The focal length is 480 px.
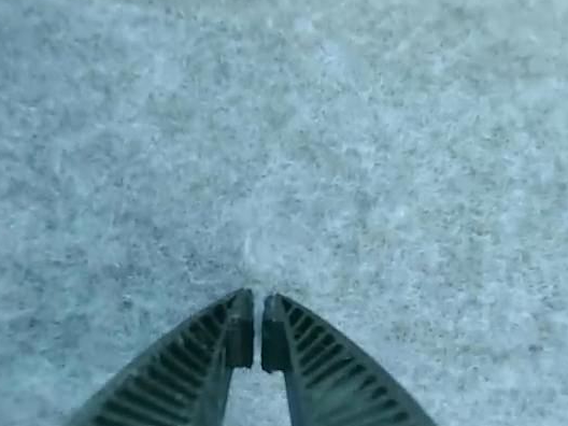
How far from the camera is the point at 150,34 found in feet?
0.540

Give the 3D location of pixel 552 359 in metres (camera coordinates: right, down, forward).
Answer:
(0.082, 0.045, 0.147)

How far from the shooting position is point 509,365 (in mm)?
146

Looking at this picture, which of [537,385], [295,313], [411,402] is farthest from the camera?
[537,385]

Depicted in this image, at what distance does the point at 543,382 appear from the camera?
145mm

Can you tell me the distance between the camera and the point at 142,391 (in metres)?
0.092

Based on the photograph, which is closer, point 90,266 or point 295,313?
point 295,313

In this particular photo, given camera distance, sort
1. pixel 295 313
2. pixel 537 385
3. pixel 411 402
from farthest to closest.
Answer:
pixel 537 385, pixel 295 313, pixel 411 402

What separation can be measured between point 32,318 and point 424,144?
131 millimetres

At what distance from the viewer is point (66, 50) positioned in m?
0.162

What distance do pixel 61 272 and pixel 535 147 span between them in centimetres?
15.5

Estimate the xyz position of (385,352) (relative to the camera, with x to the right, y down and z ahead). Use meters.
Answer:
(0.030, 0.042, 0.145)

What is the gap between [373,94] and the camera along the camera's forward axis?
0.163 m

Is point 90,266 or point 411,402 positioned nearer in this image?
point 411,402

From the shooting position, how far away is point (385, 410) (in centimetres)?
8.7

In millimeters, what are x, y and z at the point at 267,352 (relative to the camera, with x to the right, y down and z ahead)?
(-4, 34, 119)

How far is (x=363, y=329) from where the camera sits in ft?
0.477

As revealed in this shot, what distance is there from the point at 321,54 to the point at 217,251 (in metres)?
0.075

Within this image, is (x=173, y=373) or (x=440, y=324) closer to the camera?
(x=173, y=373)

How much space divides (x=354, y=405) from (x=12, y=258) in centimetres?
11.1

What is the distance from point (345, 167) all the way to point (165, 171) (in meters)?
0.057

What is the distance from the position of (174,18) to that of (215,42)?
0.017 meters

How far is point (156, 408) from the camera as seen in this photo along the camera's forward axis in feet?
0.290
